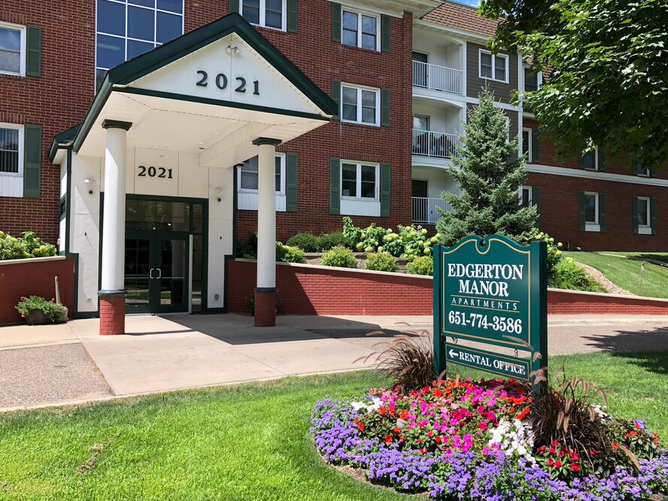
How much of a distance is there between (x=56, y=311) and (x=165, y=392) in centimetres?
802

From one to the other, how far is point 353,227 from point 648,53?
12839mm

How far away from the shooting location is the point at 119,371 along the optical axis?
7665 millimetres

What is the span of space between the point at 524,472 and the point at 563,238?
2545 centimetres

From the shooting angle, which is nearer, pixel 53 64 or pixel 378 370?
pixel 378 370

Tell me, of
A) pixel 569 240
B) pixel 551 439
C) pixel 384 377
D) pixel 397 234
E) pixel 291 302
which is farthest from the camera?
pixel 569 240

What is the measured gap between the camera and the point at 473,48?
25691mm

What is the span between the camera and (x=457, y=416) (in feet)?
14.7

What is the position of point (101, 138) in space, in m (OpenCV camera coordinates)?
(-5.08, -2.46, 12.63)

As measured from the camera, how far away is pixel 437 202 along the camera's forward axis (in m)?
24.6

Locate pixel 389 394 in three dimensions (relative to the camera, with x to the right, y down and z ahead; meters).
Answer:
(0.50, 1.31, 5.23)

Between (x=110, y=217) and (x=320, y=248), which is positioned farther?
(x=320, y=248)

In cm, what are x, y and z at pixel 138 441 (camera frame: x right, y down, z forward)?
(-160, 157, 473)

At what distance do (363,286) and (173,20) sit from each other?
33.2 ft

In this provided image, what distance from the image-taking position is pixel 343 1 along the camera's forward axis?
20878 millimetres

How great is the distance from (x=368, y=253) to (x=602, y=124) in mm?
9674

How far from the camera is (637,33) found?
800cm

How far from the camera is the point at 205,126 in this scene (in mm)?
12455

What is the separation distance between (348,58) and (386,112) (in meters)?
2.42

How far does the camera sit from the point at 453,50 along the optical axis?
1019 inches

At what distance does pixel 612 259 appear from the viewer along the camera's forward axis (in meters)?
23.2

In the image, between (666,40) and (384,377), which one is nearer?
(384,377)

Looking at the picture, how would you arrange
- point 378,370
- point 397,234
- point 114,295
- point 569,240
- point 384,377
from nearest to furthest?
1. point 384,377
2. point 378,370
3. point 114,295
4. point 397,234
5. point 569,240
